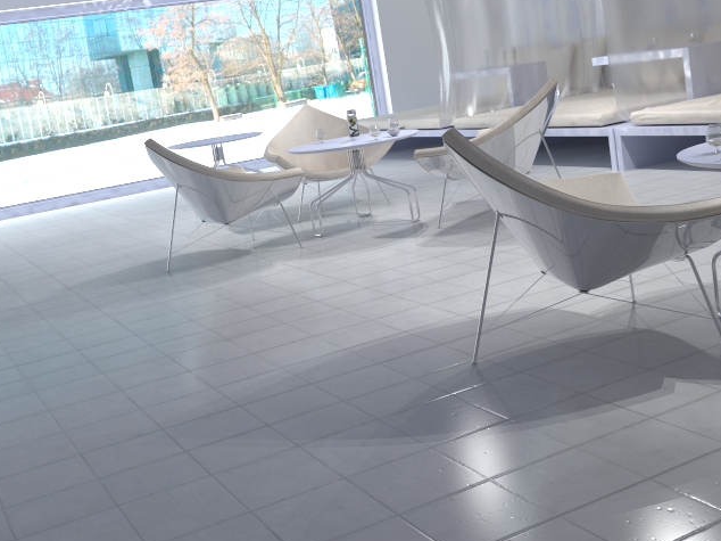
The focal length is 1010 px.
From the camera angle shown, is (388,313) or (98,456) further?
(388,313)

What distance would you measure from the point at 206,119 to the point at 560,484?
35.3 ft

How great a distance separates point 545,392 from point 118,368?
5.73 feet

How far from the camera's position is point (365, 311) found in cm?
415

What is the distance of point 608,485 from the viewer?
7.43 ft

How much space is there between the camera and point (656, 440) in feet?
8.07

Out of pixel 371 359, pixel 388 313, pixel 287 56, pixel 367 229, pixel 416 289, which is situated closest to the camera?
pixel 371 359

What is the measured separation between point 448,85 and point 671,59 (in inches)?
88.5

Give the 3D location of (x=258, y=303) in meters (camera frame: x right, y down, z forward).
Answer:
(-0.46, 0.15, 4.60)

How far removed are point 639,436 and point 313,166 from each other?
500cm

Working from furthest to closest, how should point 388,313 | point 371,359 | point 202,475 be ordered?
1. point 388,313
2. point 371,359
3. point 202,475

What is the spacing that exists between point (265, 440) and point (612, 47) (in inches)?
189

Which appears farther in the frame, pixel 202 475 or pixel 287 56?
pixel 287 56

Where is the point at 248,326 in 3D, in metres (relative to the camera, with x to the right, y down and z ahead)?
(-0.46, 0.23, 4.21)

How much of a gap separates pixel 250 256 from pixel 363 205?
1531mm

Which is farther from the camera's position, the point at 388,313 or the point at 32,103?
the point at 32,103

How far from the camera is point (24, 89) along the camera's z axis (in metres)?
11.5

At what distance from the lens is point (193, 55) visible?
12348 mm

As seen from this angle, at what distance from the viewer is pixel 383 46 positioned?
11530 mm

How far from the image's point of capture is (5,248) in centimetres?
784

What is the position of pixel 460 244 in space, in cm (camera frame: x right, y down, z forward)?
(52, -14, 522)

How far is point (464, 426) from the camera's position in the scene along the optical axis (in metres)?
2.75

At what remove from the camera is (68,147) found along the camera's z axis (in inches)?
465
